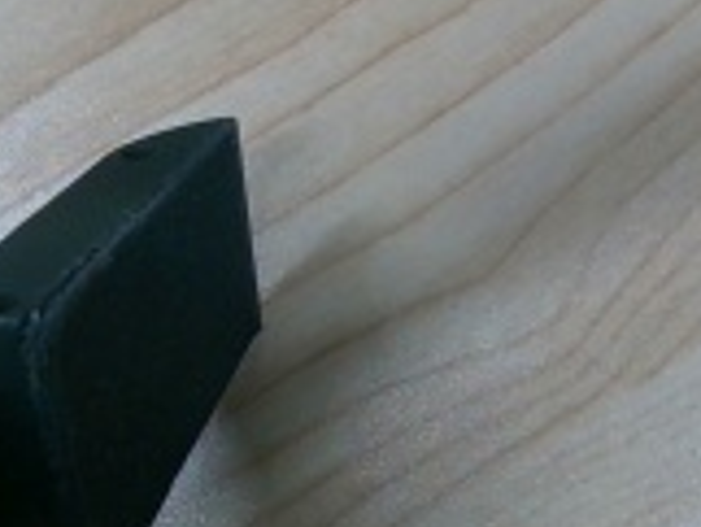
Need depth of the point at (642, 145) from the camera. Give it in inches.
About 5.1 inches.
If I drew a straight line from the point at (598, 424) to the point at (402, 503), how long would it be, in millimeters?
About 27 millimeters.
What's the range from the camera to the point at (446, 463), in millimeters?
About 125 millimeters.
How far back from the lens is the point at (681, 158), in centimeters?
About 12.8 centimeters.
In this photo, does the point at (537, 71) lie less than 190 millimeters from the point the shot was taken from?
Yep.
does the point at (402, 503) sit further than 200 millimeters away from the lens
Nope.
